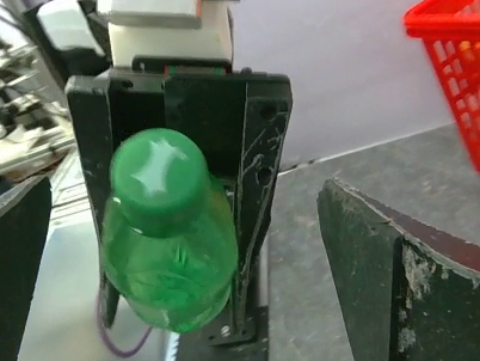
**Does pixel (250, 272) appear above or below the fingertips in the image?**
below

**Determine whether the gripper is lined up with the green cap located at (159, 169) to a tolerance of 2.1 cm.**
yes

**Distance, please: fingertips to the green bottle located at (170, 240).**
approximately 0.8 in

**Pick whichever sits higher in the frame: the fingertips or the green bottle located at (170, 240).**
the fingertips

